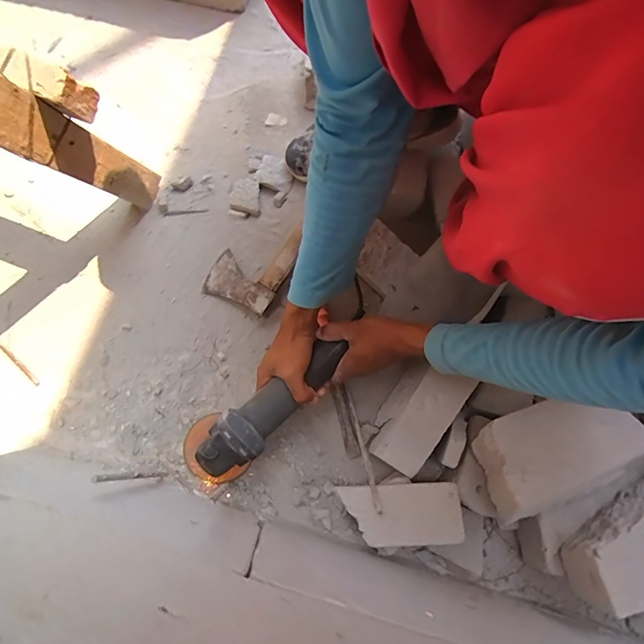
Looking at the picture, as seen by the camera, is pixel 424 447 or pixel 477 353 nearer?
pixel 477 353

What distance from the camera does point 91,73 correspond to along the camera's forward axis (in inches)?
28.46

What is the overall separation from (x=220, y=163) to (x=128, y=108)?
0.204 metres

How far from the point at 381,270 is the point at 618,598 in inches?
18.05

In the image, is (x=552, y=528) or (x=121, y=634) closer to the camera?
(x=121, y=634)

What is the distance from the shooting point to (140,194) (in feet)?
2.091

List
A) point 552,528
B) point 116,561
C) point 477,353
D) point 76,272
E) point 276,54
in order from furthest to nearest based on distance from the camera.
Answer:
1. point 276,54
2. point 76,272
3. point 552,528
4. point 477,353
5. point 116,561

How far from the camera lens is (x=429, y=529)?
19.32 inches

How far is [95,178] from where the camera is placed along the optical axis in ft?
1.723

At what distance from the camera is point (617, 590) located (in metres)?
0.415

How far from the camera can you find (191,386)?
1.998ft

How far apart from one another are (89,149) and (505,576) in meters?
0.792

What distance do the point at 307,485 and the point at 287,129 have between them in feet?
1.987

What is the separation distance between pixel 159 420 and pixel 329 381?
0.264 meters

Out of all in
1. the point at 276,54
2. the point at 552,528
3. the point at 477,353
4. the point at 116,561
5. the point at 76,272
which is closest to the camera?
the point at 116,561

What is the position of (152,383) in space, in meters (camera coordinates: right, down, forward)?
(-0.264, 0.096, 0.606)

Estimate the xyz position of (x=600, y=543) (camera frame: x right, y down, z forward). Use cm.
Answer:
(30.5, 24.4, 44.4)

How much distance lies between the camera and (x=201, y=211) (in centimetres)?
68.4

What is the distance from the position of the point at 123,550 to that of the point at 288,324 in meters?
0.300

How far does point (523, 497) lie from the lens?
432mm

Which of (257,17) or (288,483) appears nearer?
(288,483)

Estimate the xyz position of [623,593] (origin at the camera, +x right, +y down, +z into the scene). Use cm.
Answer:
(30.9, 28.0, 41.4)

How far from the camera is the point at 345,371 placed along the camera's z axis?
1.762ft
